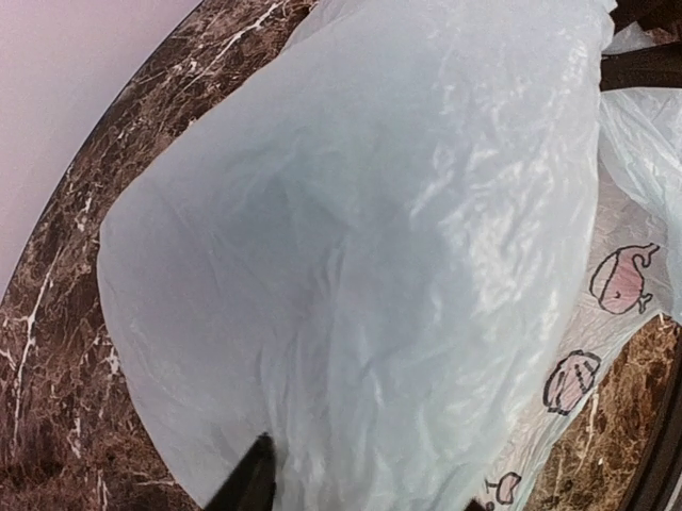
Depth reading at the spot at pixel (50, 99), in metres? About 0.350 m.
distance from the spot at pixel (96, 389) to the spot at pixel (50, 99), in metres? 0.368 m or so.
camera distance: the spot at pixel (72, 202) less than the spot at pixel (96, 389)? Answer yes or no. No.
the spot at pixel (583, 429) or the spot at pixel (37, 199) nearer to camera That would be the spot at pixel (583, 429).
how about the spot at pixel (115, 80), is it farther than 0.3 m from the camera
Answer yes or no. Yes.
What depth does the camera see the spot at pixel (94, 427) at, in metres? Maybe 0.280 m.
